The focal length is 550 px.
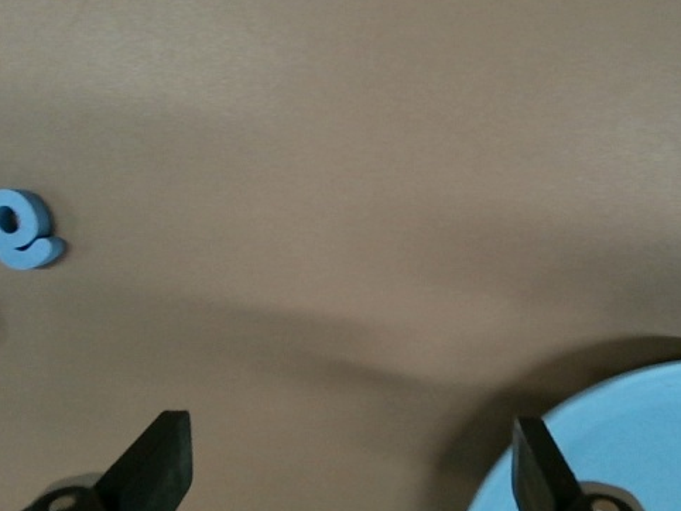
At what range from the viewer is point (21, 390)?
9.87 inches

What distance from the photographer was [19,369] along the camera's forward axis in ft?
0.816

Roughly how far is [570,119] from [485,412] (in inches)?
4.92

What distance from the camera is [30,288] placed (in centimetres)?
24.1

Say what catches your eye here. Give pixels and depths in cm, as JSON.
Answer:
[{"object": "round blue plate", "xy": [678, 453], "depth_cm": 21.9}, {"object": "blue letter", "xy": [14, 229], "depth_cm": 23.5}]

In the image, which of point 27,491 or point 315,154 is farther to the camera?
point 27,491

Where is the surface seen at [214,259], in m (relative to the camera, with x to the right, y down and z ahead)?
(-0.051, 0.001, 0.229)

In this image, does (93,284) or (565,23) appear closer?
(565,23)

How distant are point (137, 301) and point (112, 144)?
0.065m

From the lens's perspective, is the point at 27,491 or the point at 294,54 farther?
the point at 27,491

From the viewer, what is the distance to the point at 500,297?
0.219m

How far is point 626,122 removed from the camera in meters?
0.200

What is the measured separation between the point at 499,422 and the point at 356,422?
0.061 metres

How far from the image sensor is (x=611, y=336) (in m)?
0.217

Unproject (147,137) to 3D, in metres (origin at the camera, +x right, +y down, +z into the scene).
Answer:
(-0.076, -0.047, 0.223)

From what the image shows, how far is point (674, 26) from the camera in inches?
7.55

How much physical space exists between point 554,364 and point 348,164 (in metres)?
0.118

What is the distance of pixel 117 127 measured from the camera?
0.223 meters
